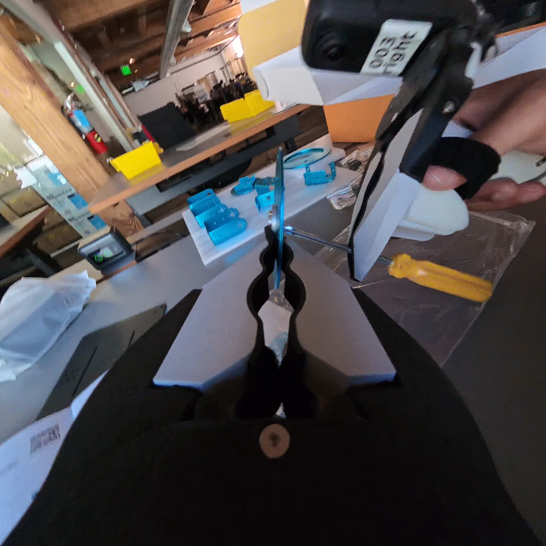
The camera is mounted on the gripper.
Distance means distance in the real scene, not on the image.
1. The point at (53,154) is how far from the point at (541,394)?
roughly 2.779 meters
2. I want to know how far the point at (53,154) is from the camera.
Looks like 1.970 meters.
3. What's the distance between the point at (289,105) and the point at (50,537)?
~1.475 meters
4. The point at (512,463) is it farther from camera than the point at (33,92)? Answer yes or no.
no
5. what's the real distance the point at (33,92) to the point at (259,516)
Around 2.726 meters.
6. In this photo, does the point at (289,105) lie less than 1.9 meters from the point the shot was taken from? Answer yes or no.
yes
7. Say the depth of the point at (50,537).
It's roughly 0.042 meters from the lens.
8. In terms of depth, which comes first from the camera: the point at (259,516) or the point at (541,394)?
Closer: the point at (259,516)
